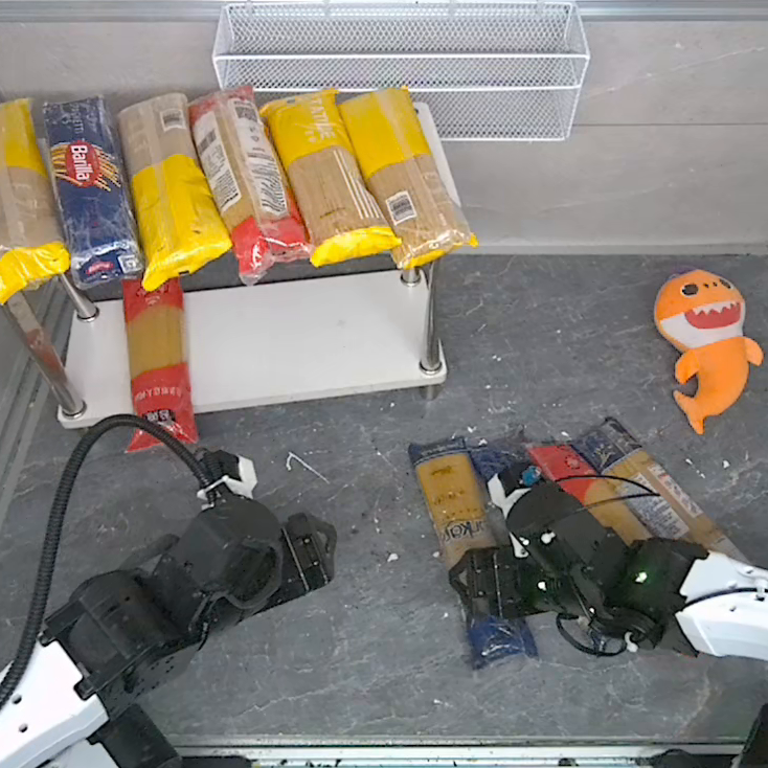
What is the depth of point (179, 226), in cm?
72.6
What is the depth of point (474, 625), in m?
0.834
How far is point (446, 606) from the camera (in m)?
0.874
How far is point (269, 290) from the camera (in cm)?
108.8
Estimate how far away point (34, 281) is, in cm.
70.6
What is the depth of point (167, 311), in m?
1.035
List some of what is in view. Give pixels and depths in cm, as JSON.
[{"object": "tan yellow pasta bag", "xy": [180, 223], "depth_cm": 72.9}, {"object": "yellow spaghetti bag with barcode", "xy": [420, 210], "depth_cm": 74.0}, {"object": "yellow wholewheat spaghetti bag", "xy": [331, 186], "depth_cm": 76.2}, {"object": "blue Barilla spaghetti box", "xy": [100, 230], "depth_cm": 70.9}, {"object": "long yellow spaghetti bag", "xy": [25, 247], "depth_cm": 69.9}]
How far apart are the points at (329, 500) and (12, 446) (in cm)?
44.5
